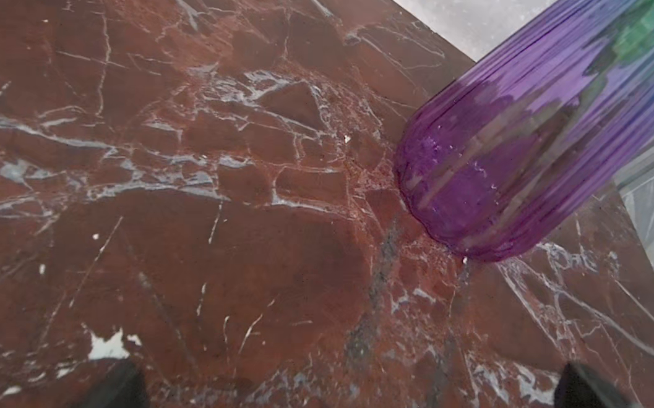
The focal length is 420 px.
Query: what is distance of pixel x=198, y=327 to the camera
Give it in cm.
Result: 16.4 centimetres.
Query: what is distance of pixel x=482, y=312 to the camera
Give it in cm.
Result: 24.7 centimetres.
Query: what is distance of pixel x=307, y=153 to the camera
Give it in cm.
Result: 23.9 centimetres.
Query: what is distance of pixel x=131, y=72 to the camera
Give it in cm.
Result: 20.4 centimetres.
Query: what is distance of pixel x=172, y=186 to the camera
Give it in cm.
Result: 18.6 centimetres.
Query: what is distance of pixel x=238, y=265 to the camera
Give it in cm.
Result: 18.4 centimetres.
